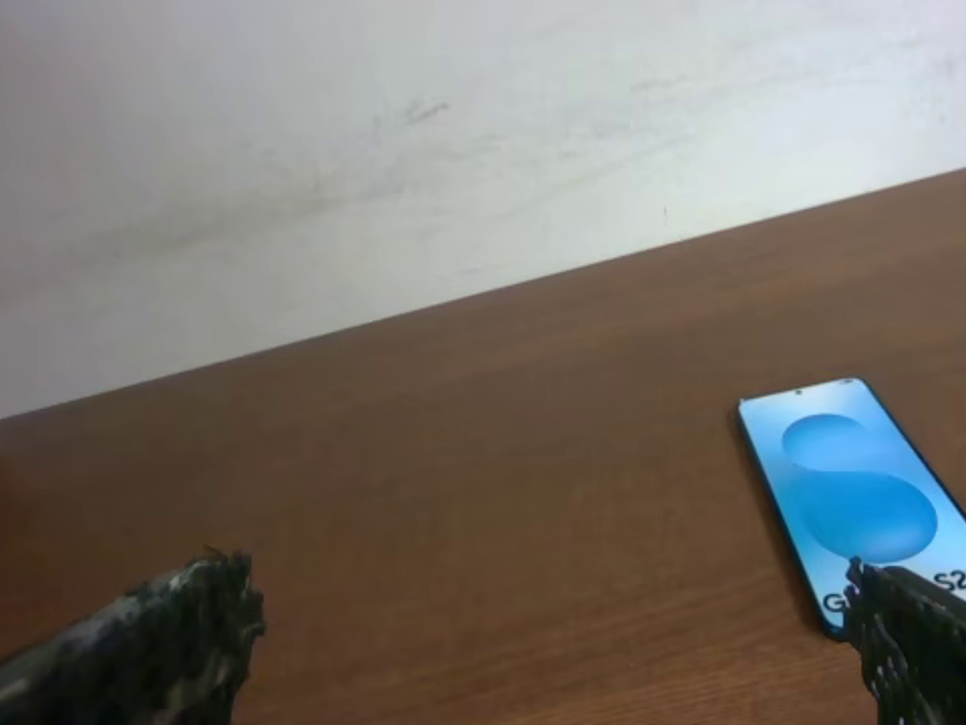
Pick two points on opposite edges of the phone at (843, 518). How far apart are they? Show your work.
Real size ≈ 7.6 cm
Edges: (791, 540), (939, 481)
Apparent size = √((939 - 791)² + (540 - 481)²) = 159 px
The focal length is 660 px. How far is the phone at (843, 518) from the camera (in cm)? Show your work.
Distance = focal length · real size / apparent size = 660 · 7.6 / 159 = 31.5 cm
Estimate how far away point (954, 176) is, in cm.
61.1
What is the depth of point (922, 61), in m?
0.568
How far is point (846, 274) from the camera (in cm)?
50.4
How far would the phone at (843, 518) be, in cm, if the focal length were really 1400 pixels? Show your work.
Distance = focal length · real size / apparent size = 1400 · 7.6 / 159 = 66.9 cm
